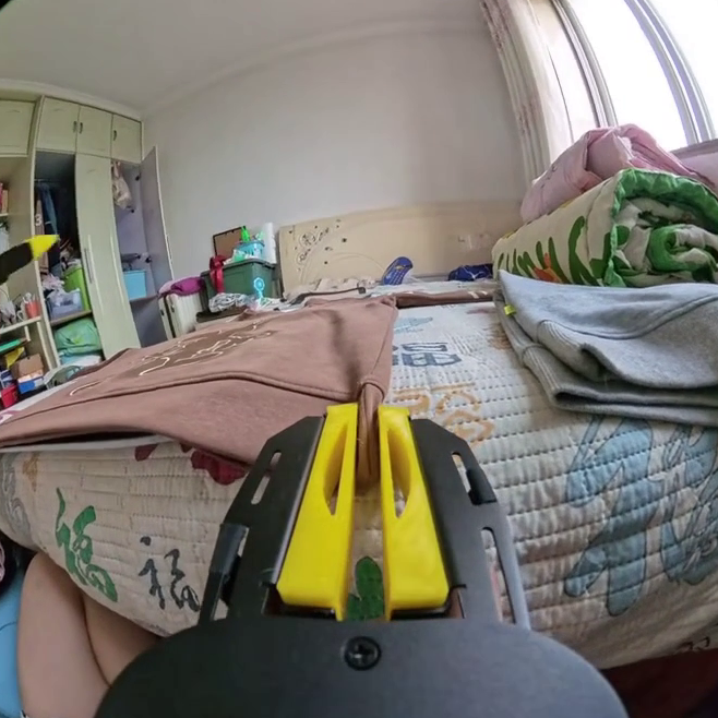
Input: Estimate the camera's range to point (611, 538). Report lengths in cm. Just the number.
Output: 13.5
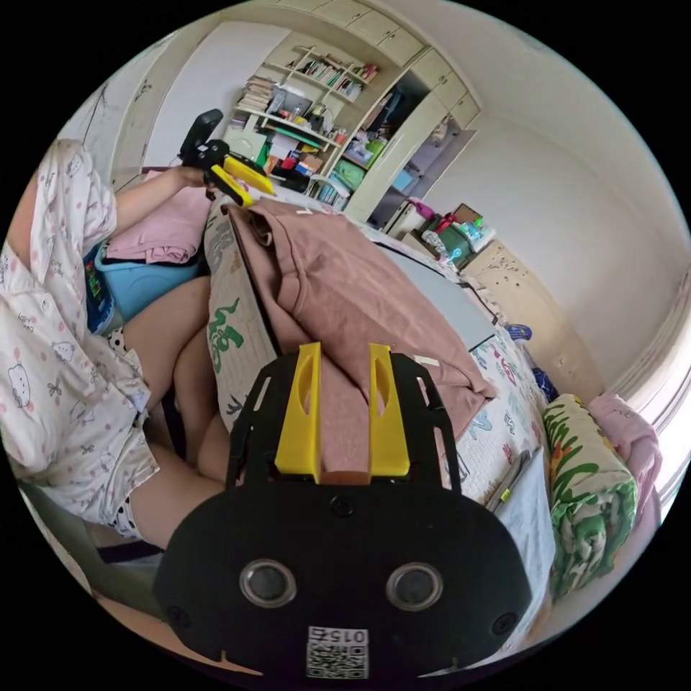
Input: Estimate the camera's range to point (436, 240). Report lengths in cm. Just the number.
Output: 236.9
